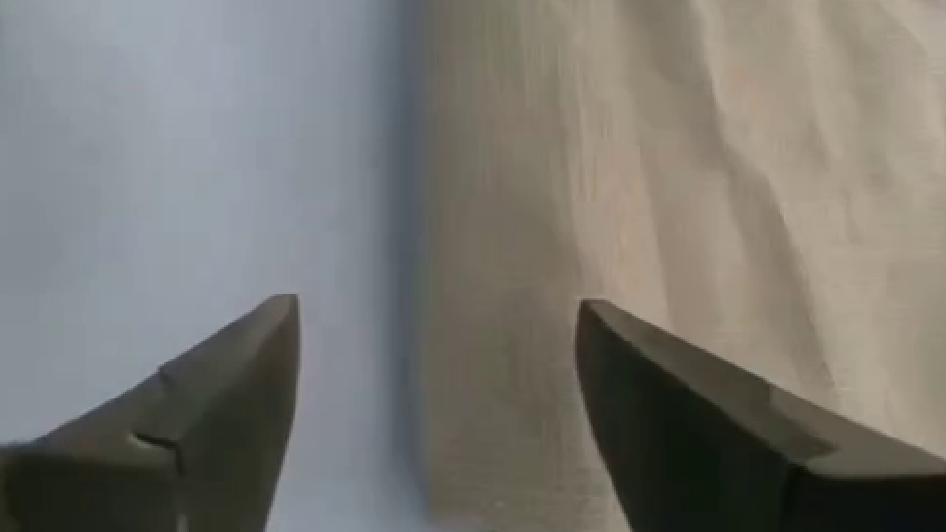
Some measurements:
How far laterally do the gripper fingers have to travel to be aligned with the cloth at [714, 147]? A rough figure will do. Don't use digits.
Right: eleven centimetres
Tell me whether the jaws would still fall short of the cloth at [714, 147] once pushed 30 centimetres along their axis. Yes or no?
No
